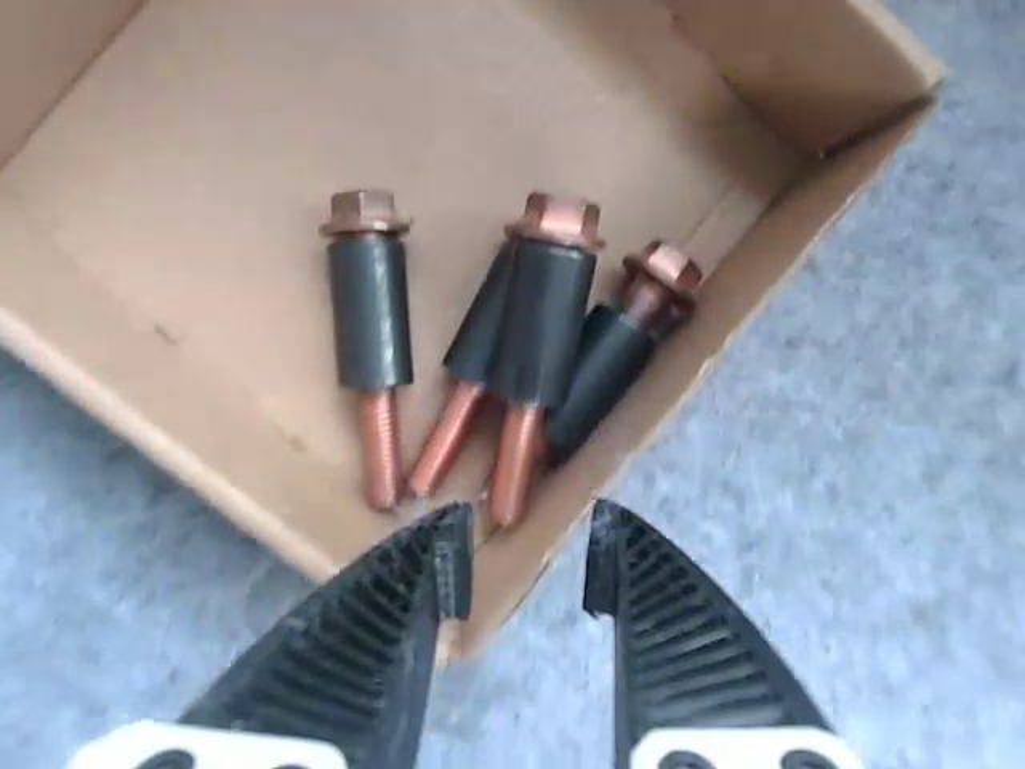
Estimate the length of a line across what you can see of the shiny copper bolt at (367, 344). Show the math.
Physical size ≈ 7.4 cm
Endpoints: (364, 189), (371, 505)
Size in pixels = sqrt((371 - 364)^2 + (505 - 189)^2) = 316 px
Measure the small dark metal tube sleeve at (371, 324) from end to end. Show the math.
Physical size ≈ 3.5 cm
Endpoints: (365, 232), (376, 390)
Size in pixels = sqrt((376 - 365)^2 + (390 - 232)^2) = 158 px
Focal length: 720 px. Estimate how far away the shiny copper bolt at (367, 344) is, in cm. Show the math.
Depth = focal length * physical size / size in pixels = 720 * 7.4 / 316 = 16.9 cm
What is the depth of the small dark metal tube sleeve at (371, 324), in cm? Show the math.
Depth = focal length * physical size / size in pixels = 720 * 3.5 / 158 = 15.9 cm
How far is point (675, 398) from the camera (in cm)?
14.0
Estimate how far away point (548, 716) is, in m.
0.19
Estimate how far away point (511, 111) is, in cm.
17.9
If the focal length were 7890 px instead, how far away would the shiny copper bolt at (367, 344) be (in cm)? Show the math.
Depth = focal length * physical size / size in pixels = 7890 * 7.4 / 316 = 184.8 cm
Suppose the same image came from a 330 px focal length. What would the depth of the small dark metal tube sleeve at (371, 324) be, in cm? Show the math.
Depth = focal length * physical size / size in pixels = 330 * 3.5 / 158 = 7.3 cm
